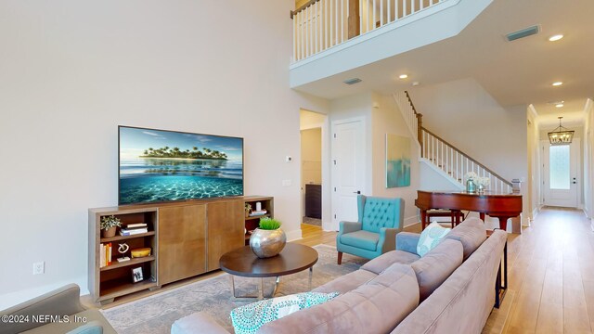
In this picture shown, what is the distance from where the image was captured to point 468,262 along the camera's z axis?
1719 millimetres

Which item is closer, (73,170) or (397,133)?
(73,170)

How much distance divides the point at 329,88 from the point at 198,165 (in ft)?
9.15

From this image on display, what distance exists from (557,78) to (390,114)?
2697 millimetres

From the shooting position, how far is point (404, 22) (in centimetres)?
360

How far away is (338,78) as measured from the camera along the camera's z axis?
466cm

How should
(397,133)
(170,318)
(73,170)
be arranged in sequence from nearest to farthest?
(170,318) → (73,170) → (397,133)

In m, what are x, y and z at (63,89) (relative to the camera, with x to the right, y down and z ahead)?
(-2.46, -0.82, 2.99)

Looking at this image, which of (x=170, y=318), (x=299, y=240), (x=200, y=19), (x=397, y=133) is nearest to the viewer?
(x=170, y=318)

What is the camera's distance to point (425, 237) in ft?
8.80

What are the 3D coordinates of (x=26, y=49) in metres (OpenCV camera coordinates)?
(-2.68, -1.16, 2.81)

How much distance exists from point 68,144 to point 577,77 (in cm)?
706

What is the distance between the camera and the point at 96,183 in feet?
10.5

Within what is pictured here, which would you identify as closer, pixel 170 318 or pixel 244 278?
pixel 170 318

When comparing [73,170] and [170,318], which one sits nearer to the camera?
[170,318]

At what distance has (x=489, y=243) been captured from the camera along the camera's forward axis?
2.17 meters

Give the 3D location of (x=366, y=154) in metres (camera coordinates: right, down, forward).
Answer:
(1.36, -0.25, 5.58)

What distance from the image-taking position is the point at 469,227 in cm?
246

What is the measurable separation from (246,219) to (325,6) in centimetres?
396

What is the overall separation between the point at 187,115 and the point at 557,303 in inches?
183

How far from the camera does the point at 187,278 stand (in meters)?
3.47

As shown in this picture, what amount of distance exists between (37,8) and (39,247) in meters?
2.41

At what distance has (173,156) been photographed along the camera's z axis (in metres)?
3.58
